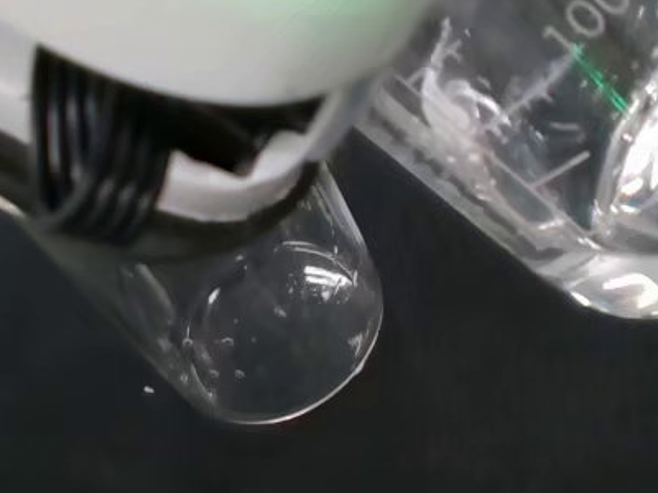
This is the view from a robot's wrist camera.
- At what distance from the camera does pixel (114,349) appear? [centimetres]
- 29.3 centimetres
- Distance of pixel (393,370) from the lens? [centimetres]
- 26.0 centimetres
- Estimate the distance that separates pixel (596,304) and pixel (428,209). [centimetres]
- 5.7 centimetres
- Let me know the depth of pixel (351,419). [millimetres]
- 255 millimetres
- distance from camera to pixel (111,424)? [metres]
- 0.277 metres
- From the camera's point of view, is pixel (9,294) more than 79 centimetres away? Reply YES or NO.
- NO
